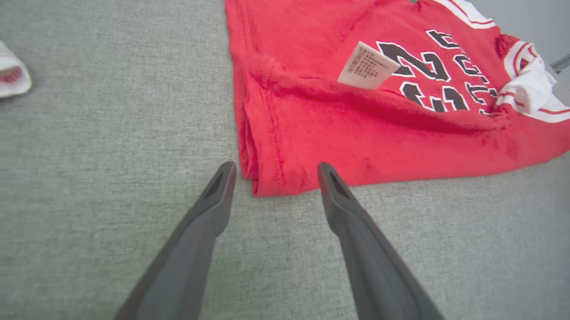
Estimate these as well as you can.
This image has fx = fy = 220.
Need depth of the white care label at column 367, row 66 from the camera.
About 13.4 centimetres.
Kindly provide the distance between the point at column 490, row 108 and the white care label at column 367, row 66.
My estimate is 18.2 centimetres.
How distant is the point at column 49, row 213 from the point at column 221, row 25?
15.6 centimetres
How far from the point at column 453, row 79 is the point at column 527, row 125?
approx 9.2 centimetres
Please tell me the depth of the point at column 490, row 108 as seen from the camera.
Maybe 21.8 centimetres.
